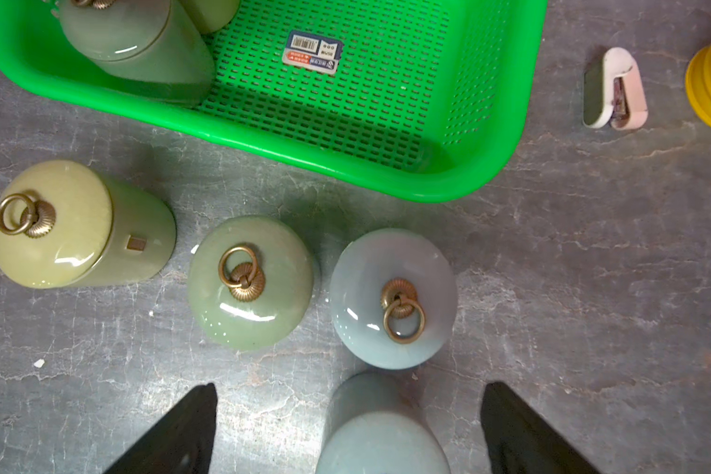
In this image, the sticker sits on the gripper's left.
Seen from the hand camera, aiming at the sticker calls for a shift up.
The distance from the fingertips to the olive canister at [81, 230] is 206mm.
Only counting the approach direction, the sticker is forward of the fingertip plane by 291mm.
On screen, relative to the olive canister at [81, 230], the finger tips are lower.
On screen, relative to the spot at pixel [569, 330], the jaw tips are lower.
